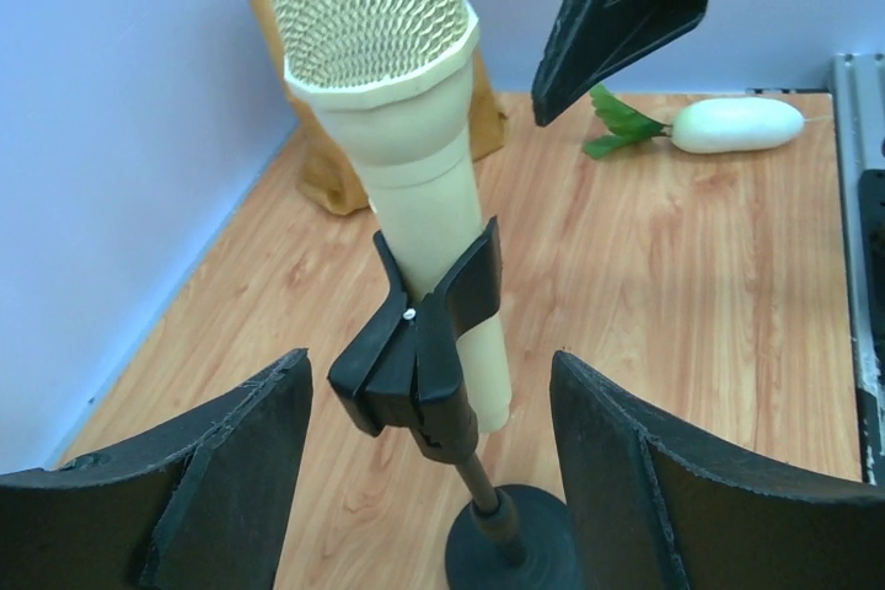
Side offset from my fingertips to the cream microphone at 376,52? No need to be exact.
left by 12 millimetres
Would the gripper have to move left or right to meet the black clip at 393,375?
left
What is the distance between the camera and the cream microphone at 376,52? No need to be exact.
123 millimetres
